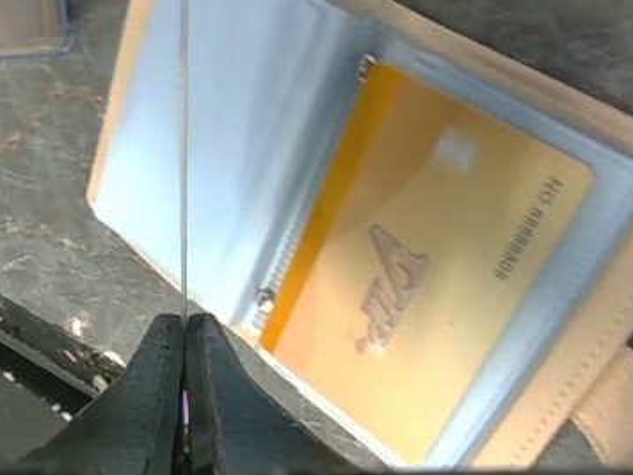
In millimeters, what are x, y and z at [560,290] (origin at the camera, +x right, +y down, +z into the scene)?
(51, 11, 173)

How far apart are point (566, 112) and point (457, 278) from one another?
4.3cm

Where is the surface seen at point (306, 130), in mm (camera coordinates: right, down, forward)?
(-3, -27, 196)

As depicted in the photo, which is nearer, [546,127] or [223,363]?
[223,363]

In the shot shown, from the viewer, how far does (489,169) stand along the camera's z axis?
17.4 cm

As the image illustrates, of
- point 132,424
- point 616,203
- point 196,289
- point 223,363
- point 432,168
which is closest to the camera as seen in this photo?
point 132,424

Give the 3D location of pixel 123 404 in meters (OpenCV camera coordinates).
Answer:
(-0.024, 0.021, 0.093)

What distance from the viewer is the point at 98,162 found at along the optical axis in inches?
9.78

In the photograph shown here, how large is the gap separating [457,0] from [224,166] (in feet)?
0.244

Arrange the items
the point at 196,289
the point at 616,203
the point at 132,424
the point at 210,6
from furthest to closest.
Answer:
the point at 196,289 > the point at 210,6 > the point at 616,203 > the point at 132,424

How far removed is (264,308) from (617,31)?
0.110m

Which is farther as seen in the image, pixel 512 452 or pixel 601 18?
pixel 512 452

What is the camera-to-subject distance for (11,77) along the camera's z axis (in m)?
0.272

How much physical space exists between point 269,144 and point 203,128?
2.4 centimetres

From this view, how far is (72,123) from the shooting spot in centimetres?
25.8

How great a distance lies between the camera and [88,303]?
27.3 cm

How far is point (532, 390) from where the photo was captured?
18.2 cm

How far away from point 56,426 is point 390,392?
0.165 meters

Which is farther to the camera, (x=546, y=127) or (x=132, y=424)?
(x=546, y=127)

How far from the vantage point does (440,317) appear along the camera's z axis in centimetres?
18.8

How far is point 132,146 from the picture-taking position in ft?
0.774

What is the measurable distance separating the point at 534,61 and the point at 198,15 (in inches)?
3.55

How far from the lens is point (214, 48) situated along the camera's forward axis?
0.207m
